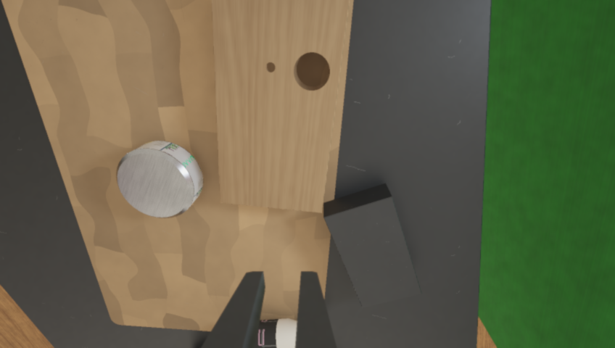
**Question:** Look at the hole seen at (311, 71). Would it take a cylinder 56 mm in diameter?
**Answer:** No

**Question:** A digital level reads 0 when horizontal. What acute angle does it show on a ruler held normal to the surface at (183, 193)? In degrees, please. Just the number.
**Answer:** 90

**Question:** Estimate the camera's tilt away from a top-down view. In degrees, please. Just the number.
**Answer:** 24

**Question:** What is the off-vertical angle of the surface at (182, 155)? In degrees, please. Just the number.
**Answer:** 0

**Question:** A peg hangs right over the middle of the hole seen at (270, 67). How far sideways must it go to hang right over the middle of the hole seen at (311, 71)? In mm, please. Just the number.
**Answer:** 37

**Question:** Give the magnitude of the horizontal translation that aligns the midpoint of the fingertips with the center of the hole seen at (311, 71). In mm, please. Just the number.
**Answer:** 46

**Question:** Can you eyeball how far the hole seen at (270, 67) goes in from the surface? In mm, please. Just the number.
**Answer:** 5

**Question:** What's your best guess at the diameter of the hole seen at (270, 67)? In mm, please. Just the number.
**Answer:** 9

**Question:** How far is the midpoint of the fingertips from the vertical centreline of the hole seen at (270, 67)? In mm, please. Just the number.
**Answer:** 60

